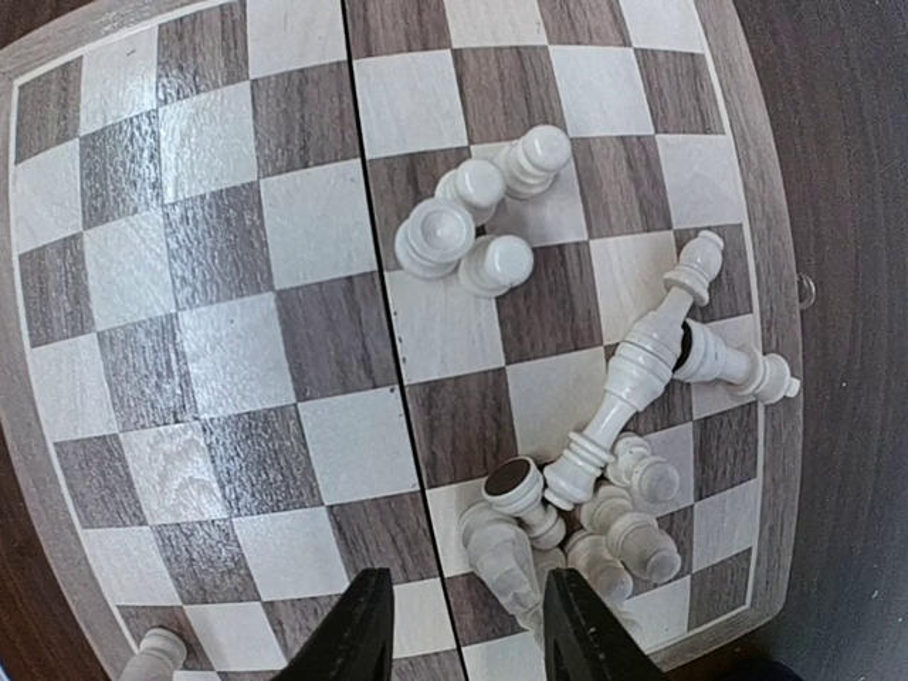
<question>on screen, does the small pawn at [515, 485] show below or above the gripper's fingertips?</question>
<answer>Above.</answer>
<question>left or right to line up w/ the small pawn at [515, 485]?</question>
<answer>Right.</answer>
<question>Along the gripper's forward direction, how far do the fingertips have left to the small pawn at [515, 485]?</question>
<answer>Roughly 3.2 cm.</answer>
